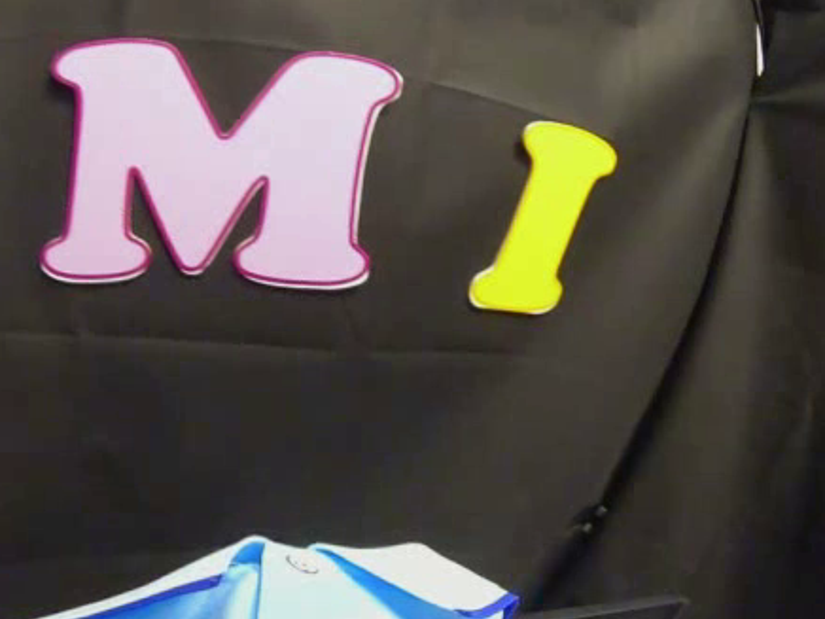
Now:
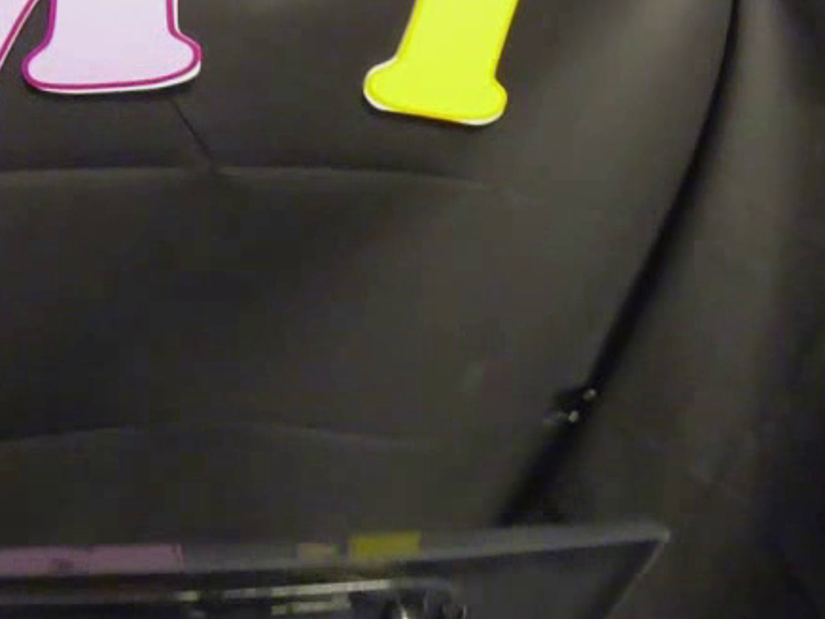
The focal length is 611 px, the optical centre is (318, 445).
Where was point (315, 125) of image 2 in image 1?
[432, 319]
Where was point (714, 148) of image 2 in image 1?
[707, 318]
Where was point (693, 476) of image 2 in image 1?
[683, 565]
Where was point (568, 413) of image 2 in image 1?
[583, 526]
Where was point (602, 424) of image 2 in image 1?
[611, 533]
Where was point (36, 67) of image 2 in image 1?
[246, 257]
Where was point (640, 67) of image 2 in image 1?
[660, 258]
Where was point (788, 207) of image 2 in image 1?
[759, 364]
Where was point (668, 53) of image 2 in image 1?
[681, 243]
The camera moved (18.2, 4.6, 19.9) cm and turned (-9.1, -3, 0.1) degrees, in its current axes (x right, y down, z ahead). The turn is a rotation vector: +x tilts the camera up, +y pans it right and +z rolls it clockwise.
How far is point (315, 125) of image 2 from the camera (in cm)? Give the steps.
In image 1: (432, 319)
Lens distortion: too large to triangulate
Depth by eye ~ 48.3 cm
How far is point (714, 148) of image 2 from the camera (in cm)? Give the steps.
In image 1: (707, 318)
Lens distortion: too large to triangulate
Depth by eye ~ 50.2 cm
